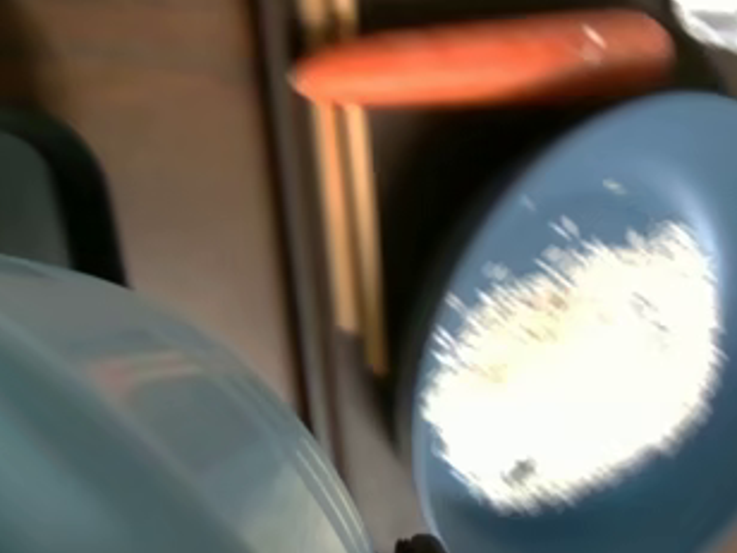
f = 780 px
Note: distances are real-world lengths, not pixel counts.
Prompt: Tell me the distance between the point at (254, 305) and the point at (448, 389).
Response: 3.4in

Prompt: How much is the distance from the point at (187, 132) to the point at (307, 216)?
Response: 1.8in

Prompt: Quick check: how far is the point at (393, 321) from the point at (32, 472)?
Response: 6.8in

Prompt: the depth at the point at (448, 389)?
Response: 11.7in

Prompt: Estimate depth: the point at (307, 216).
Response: 10.0in

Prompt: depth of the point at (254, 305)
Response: 10.2in

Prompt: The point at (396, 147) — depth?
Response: 10.4in

